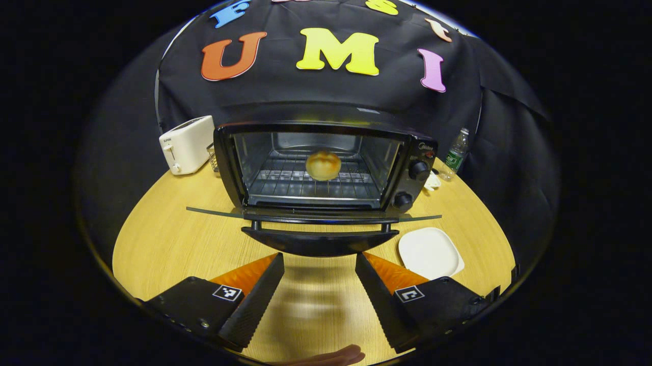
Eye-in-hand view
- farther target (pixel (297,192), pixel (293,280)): Pixel (297,192).
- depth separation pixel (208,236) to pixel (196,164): 147 mm.
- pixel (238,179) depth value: 240 mm.
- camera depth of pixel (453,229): 274 mm.
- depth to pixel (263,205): 274 mm.
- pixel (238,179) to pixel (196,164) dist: 289 mm.
